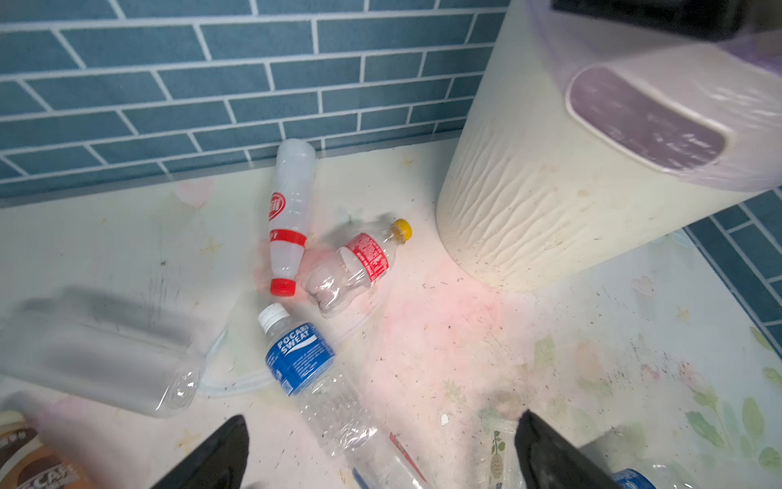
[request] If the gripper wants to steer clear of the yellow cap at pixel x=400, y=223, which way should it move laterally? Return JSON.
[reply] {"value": "left"}
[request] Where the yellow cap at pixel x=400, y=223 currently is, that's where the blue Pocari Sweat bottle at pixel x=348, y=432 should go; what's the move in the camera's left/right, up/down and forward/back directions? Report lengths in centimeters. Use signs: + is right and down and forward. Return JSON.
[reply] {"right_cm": 6.3, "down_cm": -23.0, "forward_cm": 6.6}
